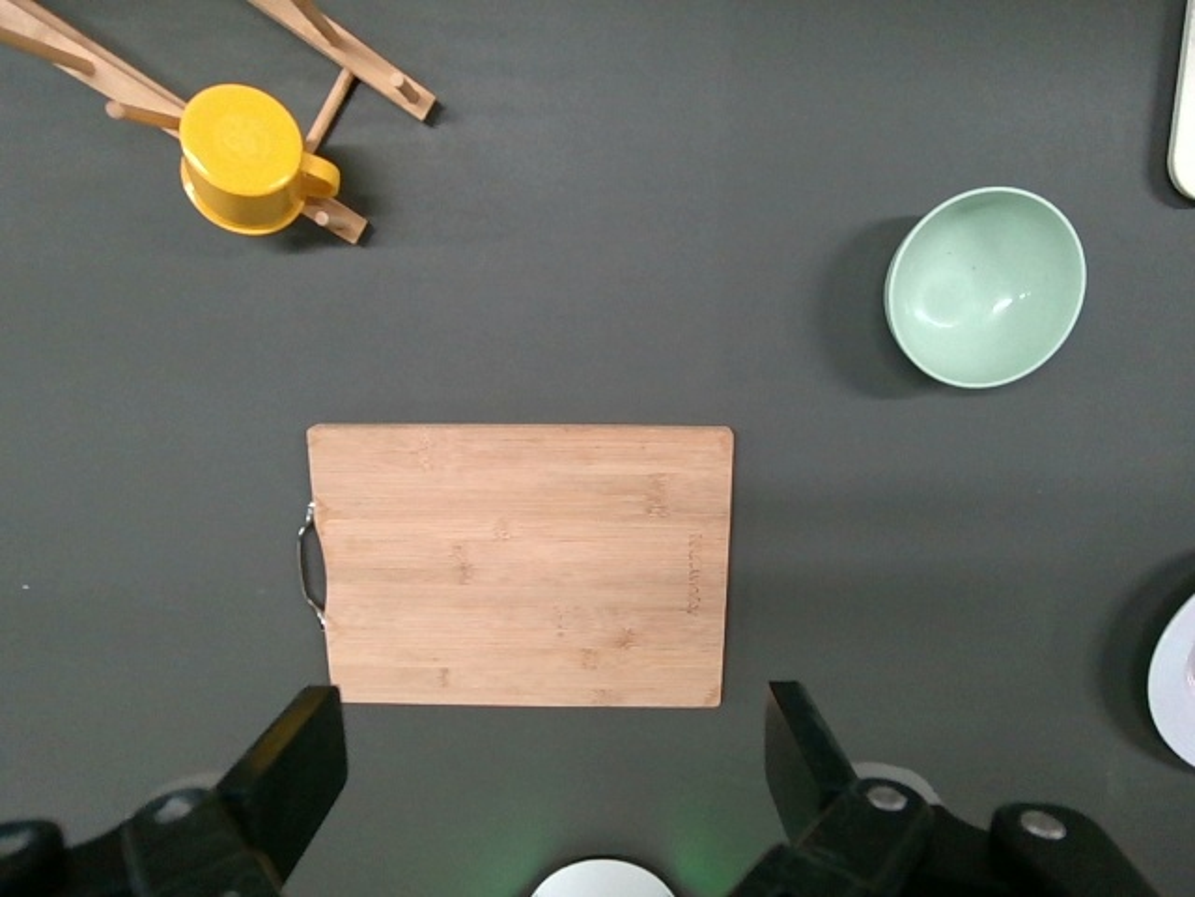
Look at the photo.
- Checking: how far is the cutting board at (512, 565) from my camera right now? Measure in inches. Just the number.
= 23.2
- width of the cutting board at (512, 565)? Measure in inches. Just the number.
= 12.9
